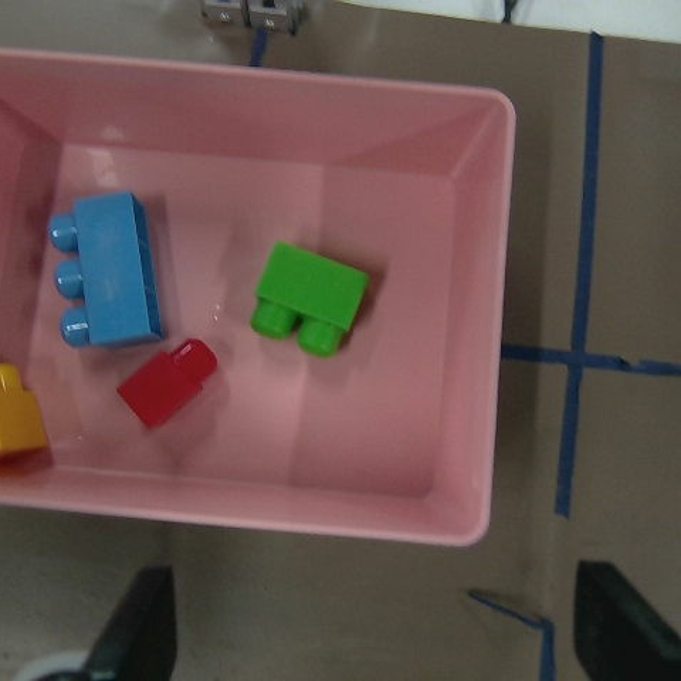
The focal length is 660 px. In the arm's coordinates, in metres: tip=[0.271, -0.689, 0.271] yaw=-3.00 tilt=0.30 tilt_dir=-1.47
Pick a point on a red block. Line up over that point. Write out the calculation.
Red block: at (166, 382)
Spot straight below the gripper: (343, 517)
Gap right in the picture ≈ -0.104 m
Gap up in the picture ≈ 0.077 m
Picture right, in the arm's axes = (cos(yaw), sin(yaw)) = (cos(-3.00), sin(-3.00)) = (-0.990, -0.141)
Picture up, in the arm's axes = (-sin(yaw), cos(yaw)) = (0.141, -0.990)
Move = gap right × picture right + gap up × picture up = -0.104 × (-0.990, -0.141) + 0.077 × (0.141, -0.990) = (0.114, -0.062) m
Goal = tip + move = (0.271, -0.689) + (0.114, -0.062) = (0.385, -0.751) m
Length of the move = √(0.114² + (-0.062)²) = 0.130 m
Lined up already (within 0.02 m)? 0.130 ≥ 0.02, so no
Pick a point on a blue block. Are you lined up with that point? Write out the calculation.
Blue block: at (112, 275)
Spot straight below the gripper: (343, 517)
Gap right in the picture ≈ -0.138 m
Gap up in the picture ≈ 0.144 m
Picture right, in the arm's axes = (cos(yaw), sin(yaw)) = (cos(-3.00), sin(-3.00)) = (-0.990, -0.141)
Picture up, in the arm's axes = (-sin(yaw), cos(yaw)) = (0.141, -0.990)
Move = gap right × picture right + gap up × picture up = -0.138 × (-0.990, -0.141) + 0.144 × (0.141, -0.990) = (0.157, -0.123) m
Goal = tip + move = (0.271, -0.689) + (0.157, -0.123) = (0.428, -0.812) m
Length of the move = √(0.157² + (-0.123)²) = 0.199 m
Lined up (within 0.02 m)? 0.199 ≥ 0.02, so no
